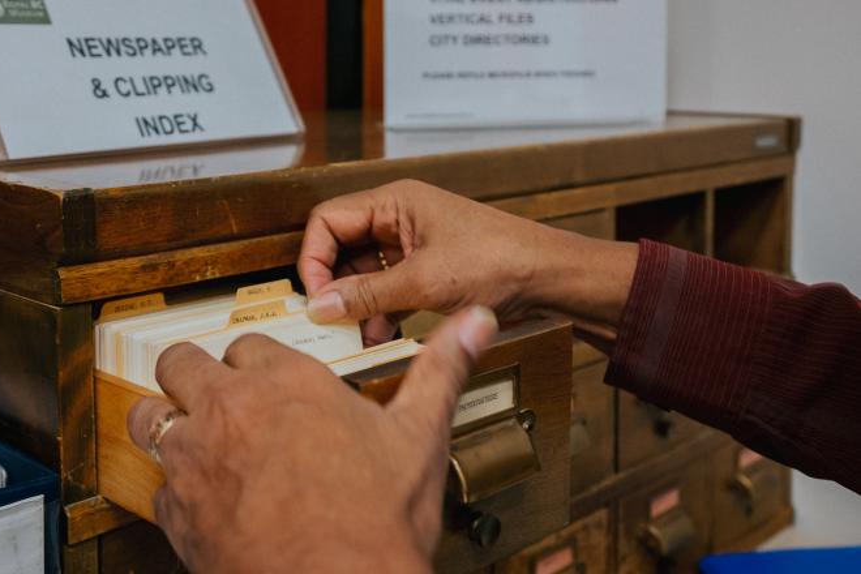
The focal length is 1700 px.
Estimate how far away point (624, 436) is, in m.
1.508
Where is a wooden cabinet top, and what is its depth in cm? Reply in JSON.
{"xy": [197, 191], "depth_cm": 110.2}
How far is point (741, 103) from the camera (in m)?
1.816
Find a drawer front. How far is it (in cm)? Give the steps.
Location: (591, 428)
Edges: (590, 487), (592, 364)
Size in the image = √((592 − 590)² + (487 − 364)²) = 123 px
True size ≈ 10.5 cm
Depth = focal length × true size ÷ size in the image = 1700 × 10.5 ÷ 123 = 145.1 cm
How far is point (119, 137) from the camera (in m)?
1.267
